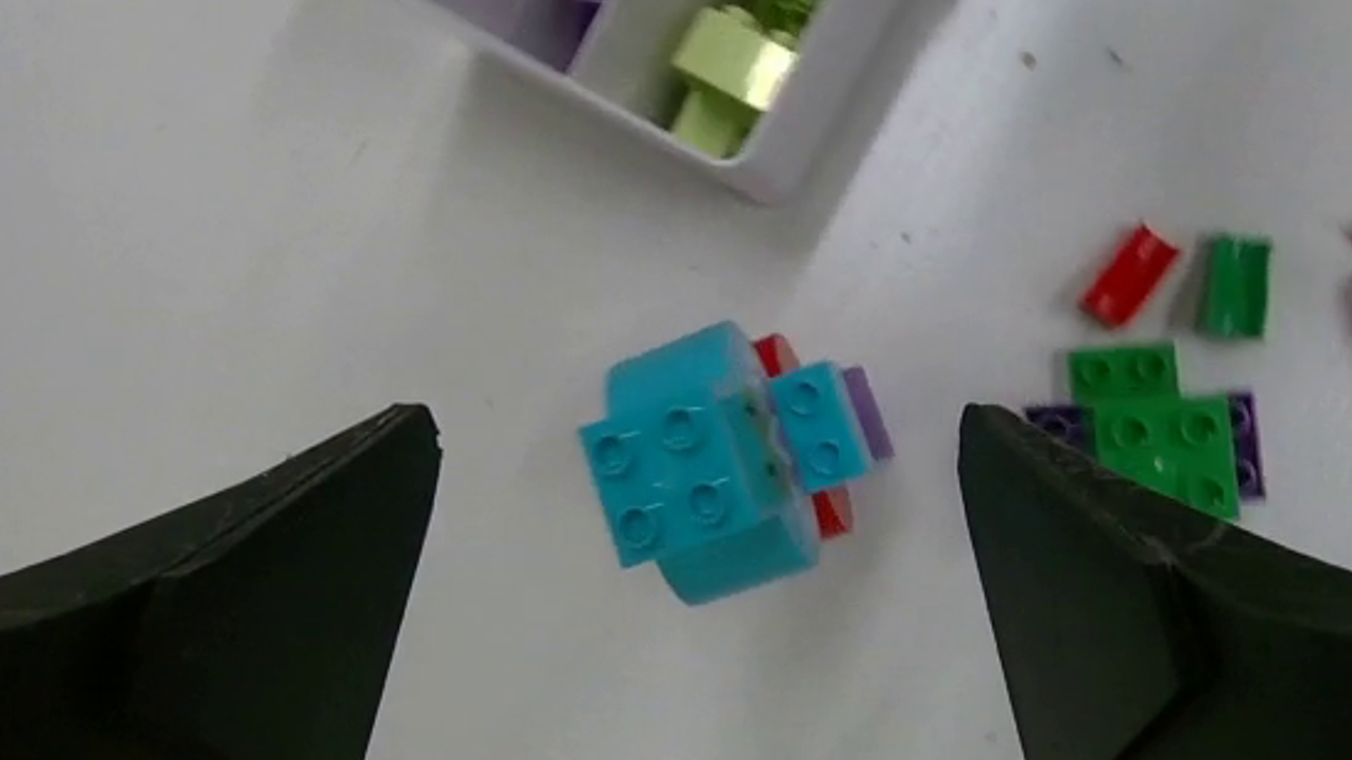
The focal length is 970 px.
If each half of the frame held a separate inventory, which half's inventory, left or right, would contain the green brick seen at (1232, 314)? Right.
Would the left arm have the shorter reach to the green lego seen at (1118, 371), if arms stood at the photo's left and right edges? No.
